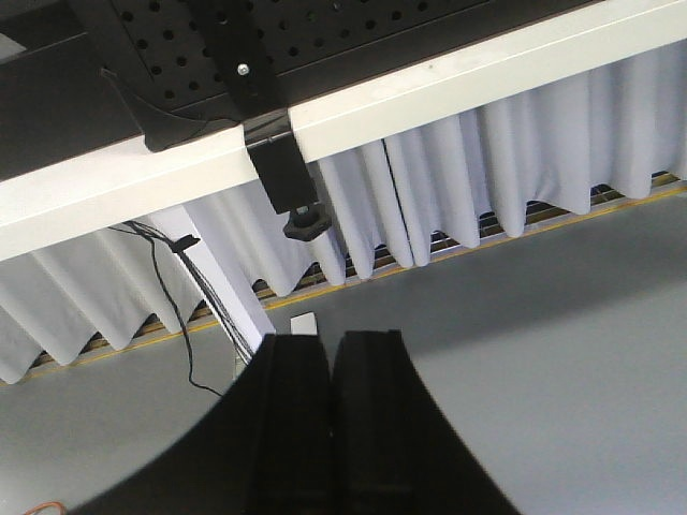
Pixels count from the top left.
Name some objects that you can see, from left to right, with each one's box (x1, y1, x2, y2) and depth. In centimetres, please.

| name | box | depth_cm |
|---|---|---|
| white curtain | [0, 42, 687, 382] | 123.0 |
| black metal clamp | [70, 0, 332, 241] | 33.6 |
| black perforated metal panel | [112, 0, 225, 108] | 32.3 |

